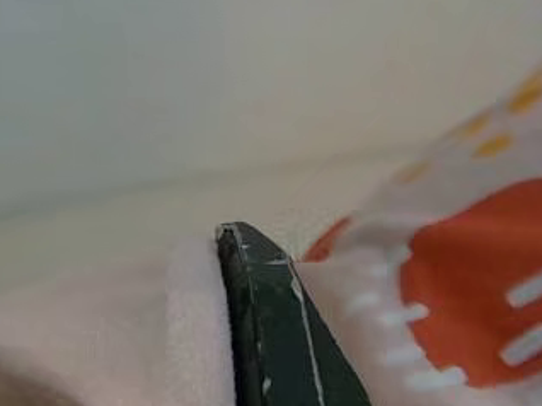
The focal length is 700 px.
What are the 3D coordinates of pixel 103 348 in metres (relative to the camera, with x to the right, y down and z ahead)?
(-0.020, 0.017, 0.081)

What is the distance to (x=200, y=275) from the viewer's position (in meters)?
0.086

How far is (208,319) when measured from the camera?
80mm

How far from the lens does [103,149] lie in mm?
874

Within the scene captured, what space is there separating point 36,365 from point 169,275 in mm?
20

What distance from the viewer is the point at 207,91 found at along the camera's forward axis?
902mm

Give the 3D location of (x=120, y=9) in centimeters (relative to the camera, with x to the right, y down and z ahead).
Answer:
(-18.2, -23.4, 81.8)

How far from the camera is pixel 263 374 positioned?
7.1cm

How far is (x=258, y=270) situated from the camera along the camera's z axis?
0.278 feet

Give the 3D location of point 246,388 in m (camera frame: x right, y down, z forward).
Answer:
(-0.003, 0.019, 0.073)

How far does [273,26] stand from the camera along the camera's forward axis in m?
0.904

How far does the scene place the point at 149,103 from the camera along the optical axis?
0.875 meters

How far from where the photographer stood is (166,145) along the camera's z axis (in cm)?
91.0
